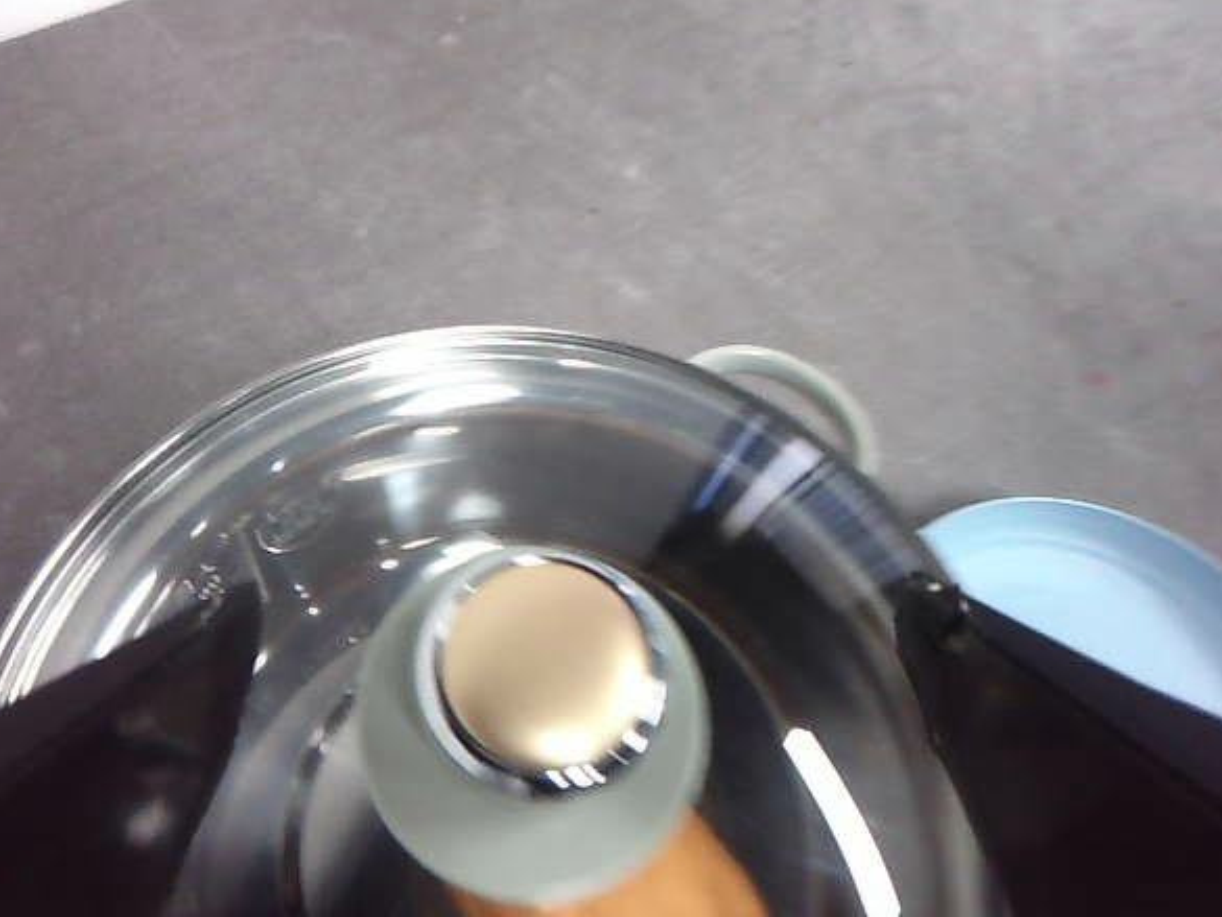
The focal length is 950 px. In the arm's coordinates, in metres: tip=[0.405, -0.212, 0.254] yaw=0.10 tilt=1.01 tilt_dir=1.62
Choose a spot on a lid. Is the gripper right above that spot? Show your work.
Lid: at (715, 562)
Where the gripper would land: (561, 726)
Error right in the picture: about 0.054 m
Error up in the picture: about 0.084 m
Picture right, in the arm's axes = (cos(yaw), sin(yaw)) = (cos(0.10), sin(0.10)) = (0.995, 0.100)
Picture up, in the arm's axes = (-sin(yaw), cos(yaw)) = (-0.100, 0.995)
Move = error right * picture right + error up * picture up = 0.054 * (0.995, 0.100) + 0.084 * (-0.100, 0.995) = (0.045, 0.089) m
Target = tip + move = (0.405, -0.212) + (0.045, 0.089) = (0.450, -0.123) m
Distance to move = sqrt(0.045^2 + 0.089^2) = 0.100 m
Lined up (within 0.02 m)? 0.100 >= 0.02, so no
